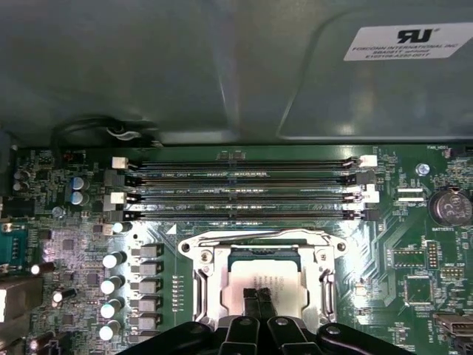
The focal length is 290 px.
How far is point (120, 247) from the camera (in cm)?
18.1
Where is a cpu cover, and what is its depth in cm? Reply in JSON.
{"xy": [208, 292], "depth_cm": 17.1}
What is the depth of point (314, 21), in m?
0.070
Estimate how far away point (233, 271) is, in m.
0.170
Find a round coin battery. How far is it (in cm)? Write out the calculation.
Location: (449, 207)
Opposite edges: (450, 187), (450, 225)
Size in pixels = 225 - 187 = 38 px
Physical size: about 2.3 cm
Distance from the camera = focal length * physical size / size in pixels = 290 * 2.3 / 38 = 17.6 cm
